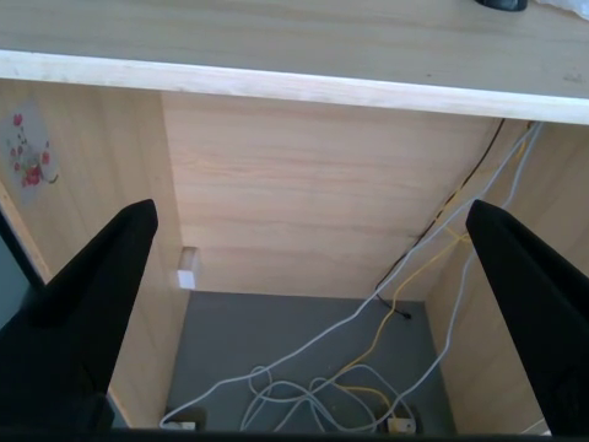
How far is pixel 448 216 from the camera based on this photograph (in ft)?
3.321

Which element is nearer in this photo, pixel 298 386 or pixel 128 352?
pixel 128 352

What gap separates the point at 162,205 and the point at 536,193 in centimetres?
74.7

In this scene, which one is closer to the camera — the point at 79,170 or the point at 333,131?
the point at 79,170

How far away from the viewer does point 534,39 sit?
0.333m

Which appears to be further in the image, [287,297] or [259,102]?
[287,297]

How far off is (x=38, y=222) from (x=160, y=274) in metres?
0.491

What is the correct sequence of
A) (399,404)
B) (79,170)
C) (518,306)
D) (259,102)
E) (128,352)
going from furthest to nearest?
1. (399,404)
2. (259,102)
3. (128,352)
4. (79,170)
5. (518,306)

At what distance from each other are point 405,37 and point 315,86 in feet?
0.370

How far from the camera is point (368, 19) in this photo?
33.4cm

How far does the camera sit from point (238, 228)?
40.93 inches

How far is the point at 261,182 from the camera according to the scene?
0.933 m

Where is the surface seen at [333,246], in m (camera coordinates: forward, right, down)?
(1.092, 0.105, 0.069)

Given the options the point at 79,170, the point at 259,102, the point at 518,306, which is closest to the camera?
the point at 518,306

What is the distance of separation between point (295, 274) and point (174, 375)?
1.376 feet

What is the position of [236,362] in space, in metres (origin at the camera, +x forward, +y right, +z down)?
(1.107, -0.155, 0.386)

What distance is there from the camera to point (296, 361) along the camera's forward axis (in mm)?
1122

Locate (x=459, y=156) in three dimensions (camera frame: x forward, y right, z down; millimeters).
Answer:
(895, 357, -137)

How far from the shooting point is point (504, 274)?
0.114 metres

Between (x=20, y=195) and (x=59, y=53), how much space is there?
0.170m

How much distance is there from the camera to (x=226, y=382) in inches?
42.21

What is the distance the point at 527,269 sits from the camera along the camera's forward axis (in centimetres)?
10.3

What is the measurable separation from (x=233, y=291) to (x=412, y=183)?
0.614m
